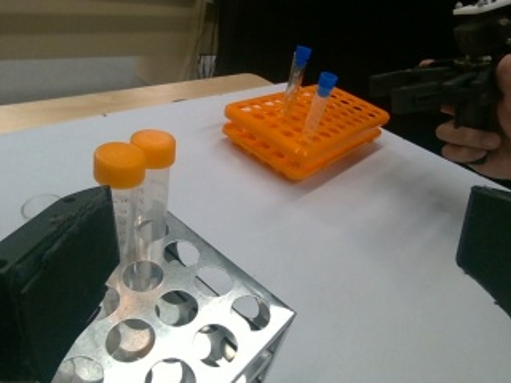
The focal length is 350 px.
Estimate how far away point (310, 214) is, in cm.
35.9
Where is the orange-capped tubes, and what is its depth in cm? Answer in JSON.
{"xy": [131, 171], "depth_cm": 14.4}
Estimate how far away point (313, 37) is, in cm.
130.0
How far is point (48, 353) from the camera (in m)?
0.06
